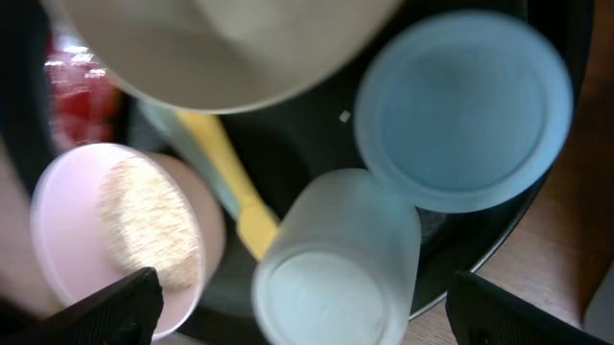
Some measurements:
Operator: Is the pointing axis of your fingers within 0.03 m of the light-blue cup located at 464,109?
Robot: No
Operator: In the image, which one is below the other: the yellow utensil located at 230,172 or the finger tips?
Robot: The finger tips
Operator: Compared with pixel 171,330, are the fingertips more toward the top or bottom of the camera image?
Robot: Top
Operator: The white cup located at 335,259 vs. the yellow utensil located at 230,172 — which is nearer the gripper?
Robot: white cup
